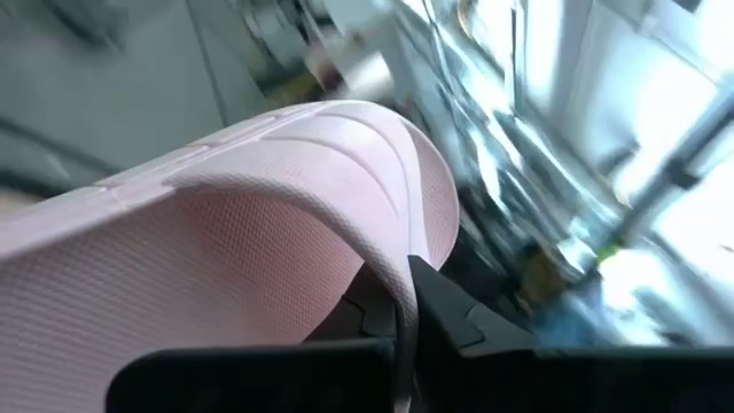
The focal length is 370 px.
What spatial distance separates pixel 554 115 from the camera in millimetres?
3706

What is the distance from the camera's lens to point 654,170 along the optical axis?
2.957 m

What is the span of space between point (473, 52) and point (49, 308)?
188.84 inches

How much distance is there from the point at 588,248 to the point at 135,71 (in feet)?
14.930

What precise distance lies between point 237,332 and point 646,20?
325.0 centimetres

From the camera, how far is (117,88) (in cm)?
226.4

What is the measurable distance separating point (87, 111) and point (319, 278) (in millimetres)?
2360

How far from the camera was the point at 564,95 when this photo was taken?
3.447m

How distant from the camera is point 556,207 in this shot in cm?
428.4

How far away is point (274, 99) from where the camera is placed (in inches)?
205.18

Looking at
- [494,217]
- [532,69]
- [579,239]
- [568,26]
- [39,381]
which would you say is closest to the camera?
[39,381]

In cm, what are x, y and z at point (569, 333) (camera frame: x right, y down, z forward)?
(207.6, 128.2, 383.3)

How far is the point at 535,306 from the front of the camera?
13.507ft

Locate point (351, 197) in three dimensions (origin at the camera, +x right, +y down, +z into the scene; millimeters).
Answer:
(-4, -3, 86)

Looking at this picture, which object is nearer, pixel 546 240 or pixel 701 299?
pixel 701 299

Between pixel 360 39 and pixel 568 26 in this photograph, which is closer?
pixel 568 26

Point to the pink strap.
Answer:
[287,230]

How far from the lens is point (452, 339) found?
0.062m
